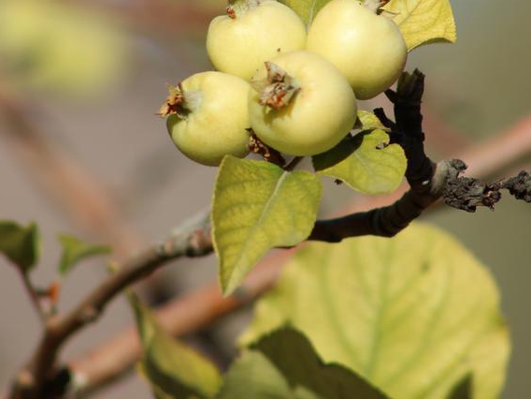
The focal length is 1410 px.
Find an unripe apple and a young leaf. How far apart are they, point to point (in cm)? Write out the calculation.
Unripe apple: at (301, 104), depth ≈ 27.6 cm
Young leaf: at (258, 214), depth ≈ 27.6 cm
Gap across the image ≈ 2.3 cm
Depth gap = 27.6 - 27.6 = 0.0 cm
Distance = √(gap across the image² + depth gap²) = √(2.3² + 0.0²) = 2.3 cm
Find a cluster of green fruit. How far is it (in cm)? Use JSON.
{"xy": [283, 77], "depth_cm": 27.7}
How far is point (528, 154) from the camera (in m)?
0.411
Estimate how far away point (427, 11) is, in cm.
30.6
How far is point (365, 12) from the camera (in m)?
0.287
